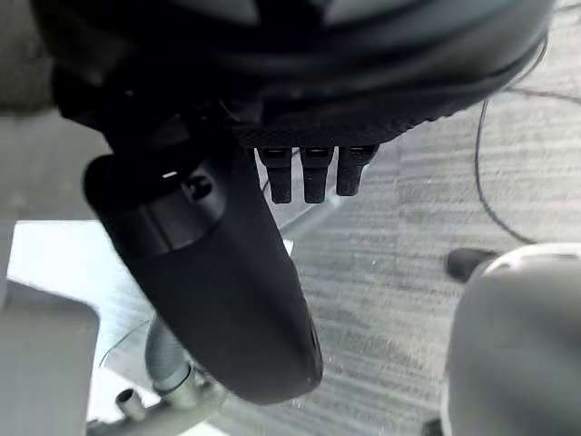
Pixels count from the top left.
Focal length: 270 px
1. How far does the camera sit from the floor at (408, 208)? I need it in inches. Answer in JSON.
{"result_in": 23.4}
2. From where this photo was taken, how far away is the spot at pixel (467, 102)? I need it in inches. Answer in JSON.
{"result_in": 2.4}
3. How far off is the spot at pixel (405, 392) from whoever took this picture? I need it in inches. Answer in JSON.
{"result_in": 22.5}
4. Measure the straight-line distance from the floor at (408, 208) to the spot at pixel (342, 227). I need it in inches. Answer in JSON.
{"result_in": 6.2}
